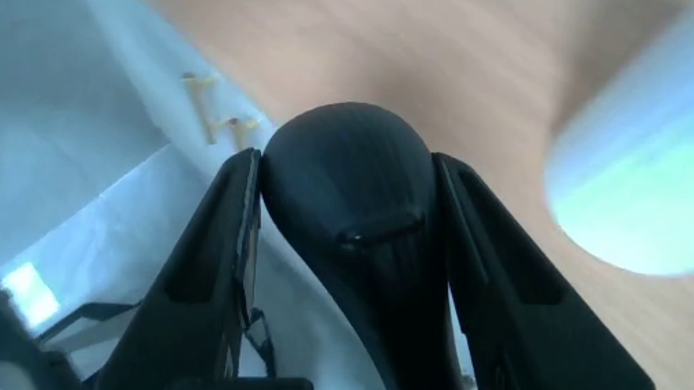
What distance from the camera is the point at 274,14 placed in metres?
0.445

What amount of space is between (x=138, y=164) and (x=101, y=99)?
0.261 metres

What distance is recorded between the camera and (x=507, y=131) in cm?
40.7

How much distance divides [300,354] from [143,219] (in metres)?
0.514

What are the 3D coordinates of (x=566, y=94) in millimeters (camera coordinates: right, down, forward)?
(205, -95, 431)

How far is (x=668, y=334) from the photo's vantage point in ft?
1.130

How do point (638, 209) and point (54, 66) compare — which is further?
point (54, 66)

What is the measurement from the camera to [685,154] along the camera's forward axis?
0.235 meters

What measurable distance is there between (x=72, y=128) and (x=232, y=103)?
67.5 centimetres

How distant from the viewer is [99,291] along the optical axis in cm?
102.9

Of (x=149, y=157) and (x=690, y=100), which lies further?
(x=149, y=157)

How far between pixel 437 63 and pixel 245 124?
0.195 m

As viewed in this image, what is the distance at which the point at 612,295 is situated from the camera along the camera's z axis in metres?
0.352

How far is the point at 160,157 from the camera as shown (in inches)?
45.30

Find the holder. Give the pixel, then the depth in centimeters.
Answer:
(665, 168), 24.7 centimeters

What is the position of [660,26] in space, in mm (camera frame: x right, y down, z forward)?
(323, -175, 477)

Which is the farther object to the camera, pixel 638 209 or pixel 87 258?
pixel 87 258

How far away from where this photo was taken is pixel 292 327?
3.583ft
